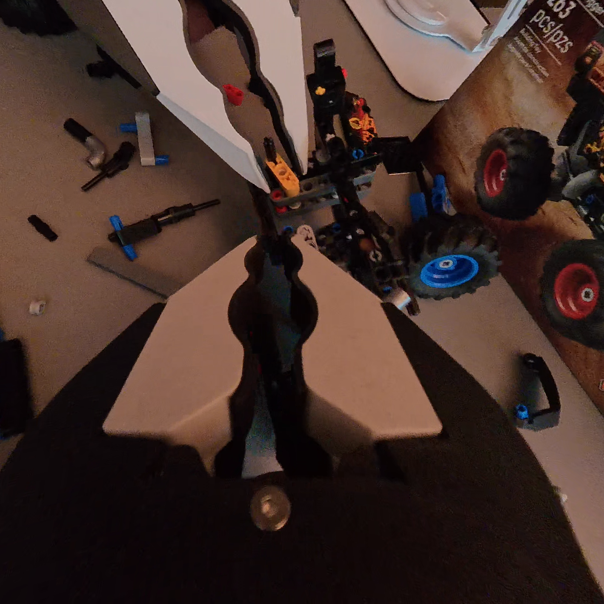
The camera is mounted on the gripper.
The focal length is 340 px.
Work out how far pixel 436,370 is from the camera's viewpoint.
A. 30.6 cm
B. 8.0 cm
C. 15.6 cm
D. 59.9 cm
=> B
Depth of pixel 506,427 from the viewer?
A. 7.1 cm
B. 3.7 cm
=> A
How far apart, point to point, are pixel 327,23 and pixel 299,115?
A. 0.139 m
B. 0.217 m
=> B
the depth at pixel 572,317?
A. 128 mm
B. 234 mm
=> B
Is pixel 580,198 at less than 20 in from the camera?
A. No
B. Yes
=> B
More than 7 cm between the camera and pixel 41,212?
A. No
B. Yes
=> B
